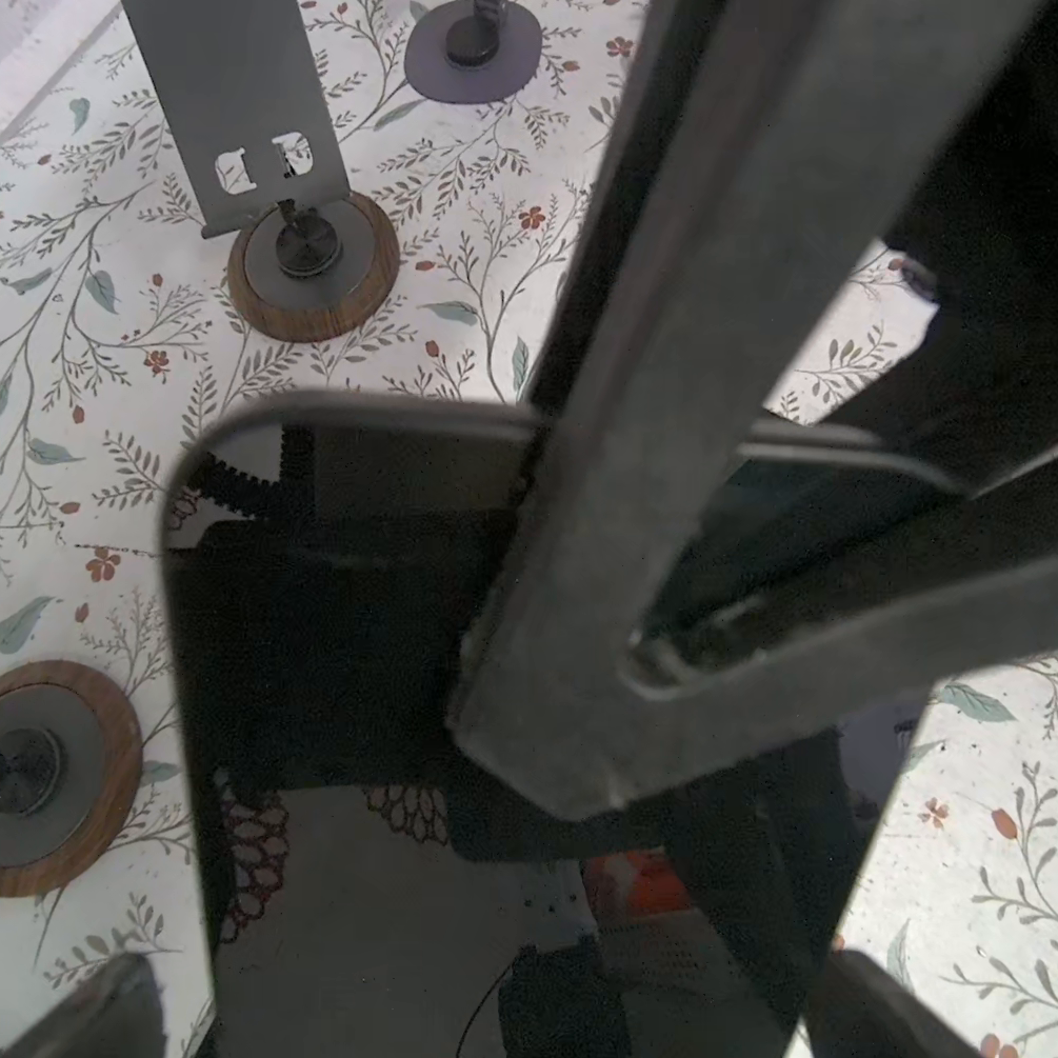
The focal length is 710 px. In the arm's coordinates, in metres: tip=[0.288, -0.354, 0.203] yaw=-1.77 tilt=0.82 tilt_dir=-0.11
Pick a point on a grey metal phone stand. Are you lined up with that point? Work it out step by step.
Grey metal phone stand: pixel (216, 23)
Spot straight below the gripper: (542, 911)
Gap right in the picture ≈ -0.117 m
Gap up in the picture ≈ 0.319 m
Picture right, in the arm's axes = (cos(yaw), sin(yaw)) = (cos(-1.77), sin(-1.77)) = (-0.198, -0.980)
Picture up, in the arm's axes = (-sin(yaw), cos(yaw)) = (0.980, -0.198)
Move = gap right × picture right + gap up × picture up = -0.117 × (-0.198, -0.980) + 0.319 × (0.980, -0.198) = (0.336, 0.051) m
New position = tip + move = (0.288, -0.354) + (0.336, 0.051) = (0.624, -0.303) m
Distance to move = √(0.336² + 0.051²) = 0.340 m
Lined up (within 0.02 m)? 0.340 ≥ 0.02, so no
